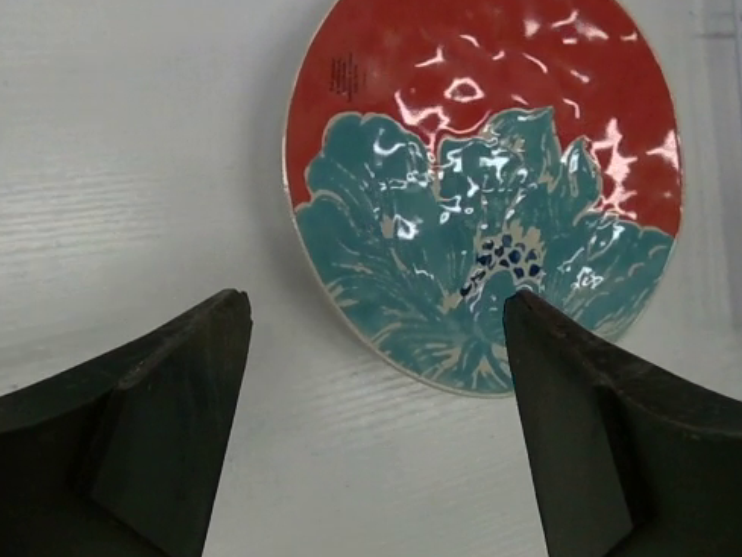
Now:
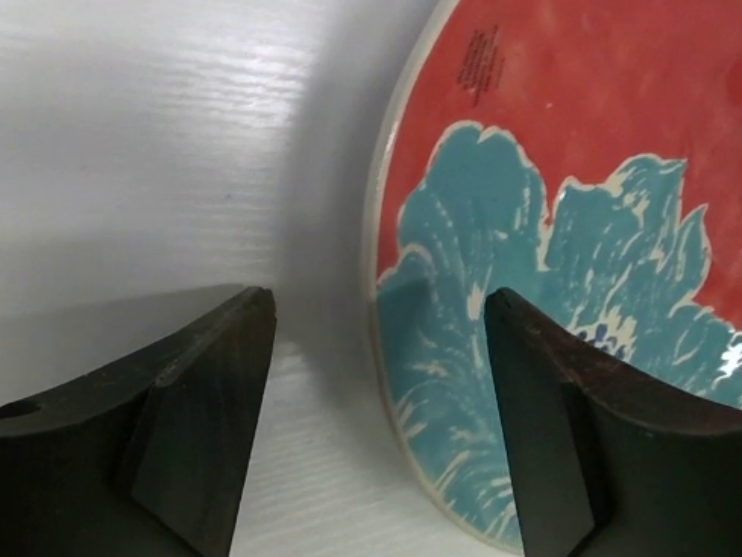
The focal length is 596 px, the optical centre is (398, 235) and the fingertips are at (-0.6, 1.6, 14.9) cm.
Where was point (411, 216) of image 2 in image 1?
[316, 174]
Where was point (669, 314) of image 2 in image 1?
[573, 223]
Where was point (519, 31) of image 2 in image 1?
[371, 50]
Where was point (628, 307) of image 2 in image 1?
[529, 220]
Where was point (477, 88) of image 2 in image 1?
[348, 91]
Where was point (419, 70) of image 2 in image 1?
[294, 88]
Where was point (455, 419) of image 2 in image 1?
[386, 302]
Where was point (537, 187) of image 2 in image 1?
[420, 145]
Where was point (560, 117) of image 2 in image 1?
[425, 97]
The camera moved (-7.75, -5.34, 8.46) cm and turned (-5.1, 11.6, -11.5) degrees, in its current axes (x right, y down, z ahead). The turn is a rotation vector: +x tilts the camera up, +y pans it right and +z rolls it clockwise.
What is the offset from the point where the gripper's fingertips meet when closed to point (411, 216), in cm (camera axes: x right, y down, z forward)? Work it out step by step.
Match in image 1: (316, 174)
Lens distortion: small
Without the rotation = (316, 174) rotated by (5.1, -11.6, 11.5) degrees = (207, 87)
Disparity in x = 207 - 411 = -204 px
Pixels from centre = 207 - 398 = -191 px
Depth = (focal length * move right - pixels from centre * move ahead) / disparity = (596 * (-7.75) - (-191) * 8.46) / (-204) = (-4619 - (-1615.86)) / (-204) = -3003.14 / (-204) = 14.7 cm
Right of the camera = (x - centre x) * depth / focal length = (411 - 398) * 14.7 / 596 = 0.3 cm
Down from the camera = (y - centre y) * depth / focal length = (216 - 235) * 14.7 / 596 = -0.5 cm
Offset = (right, down, depth) - fingertips = (0.3, -0.5, 14.7) - (-0.6, 1.6, 14.9) = (0.9, -2.1, -0.2) cm
Is that point where the fingertips would close? maybe
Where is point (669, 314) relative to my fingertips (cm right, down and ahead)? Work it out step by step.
Match in image 1: (573, 223)
Lens distortion: small
Without the rotation = (573, 223) rotated by (5.1, -11.6, 11.5) degrees = (453, 194)
Disparity in x = 453 - 669 = -216 px
Pixels from centre = 453 - 398 = 55 px
Depth = (focal length * move right - pixels from centre * move ahead) / disparity = (596 * (-7.75) - 55 * 8.46) / (-216) = (-4619 - 465.3) / (-216) = -5084.3 / (-216) = 23.5 cm
Right of the camera = (x - centre x) * depth / focal length = (669 - 398) * 23.5 / 596 = 10.7 cm
Down from the camera = (y - centre y) * depth / focal length = (314 - 235) * 23.5 / 596 = 3.1 cm
Offset = (right, down, depth) - fingertips = (10.7, 3.1, 23.5) - (-0.6, 1.6, 14.9) = (11.3, 1.5, 8.6) cm
Is that point where the fingertips would close? no
